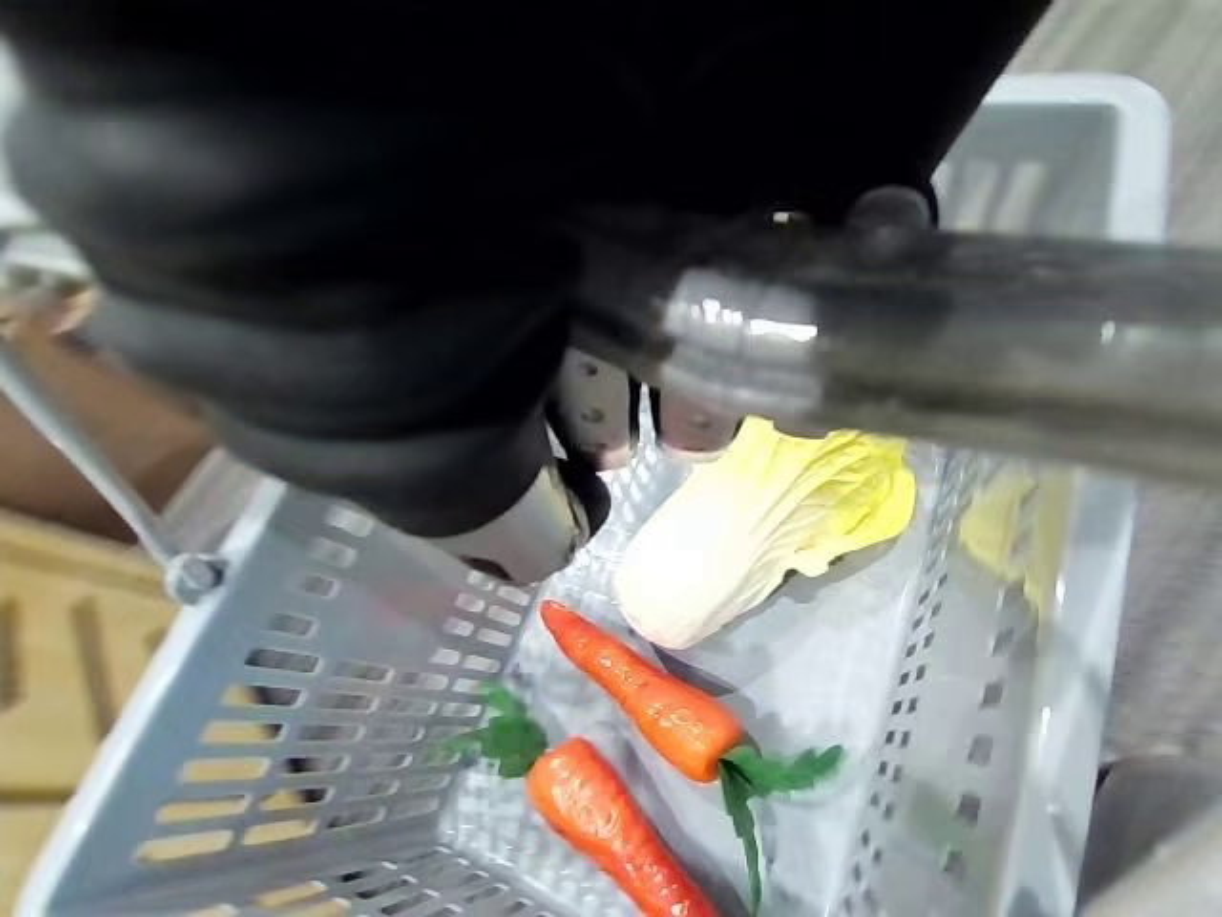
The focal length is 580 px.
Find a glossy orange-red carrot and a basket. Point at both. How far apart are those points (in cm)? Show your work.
Glossy orange-red carrot: at (575, 788), depth ≈ 29.1 cm
Basket: at (270, 778), depth ≈ 25.4 cm
Gap across the image ≈ 13.6 cm
Depth gap = 29.1 - 25.4 = 3.7 cm
Total distance = √(gap across the image² + depth gap²) = √(13.6² + 3.7²) = 14.1 cm
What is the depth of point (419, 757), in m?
0.331
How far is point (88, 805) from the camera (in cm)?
20.4
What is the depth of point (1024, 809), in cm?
12.7
